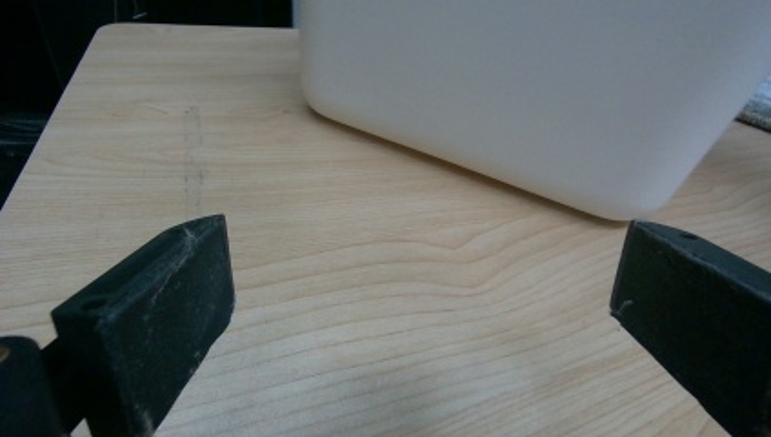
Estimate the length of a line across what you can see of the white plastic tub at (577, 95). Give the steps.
True size: about 22.7 cm
Opposite edges: (317, 109), (739, 109)
Size in pixels = 739 - 317 = 422 px
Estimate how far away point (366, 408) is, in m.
0.13
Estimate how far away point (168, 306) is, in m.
0.07
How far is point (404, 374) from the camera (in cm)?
14.4
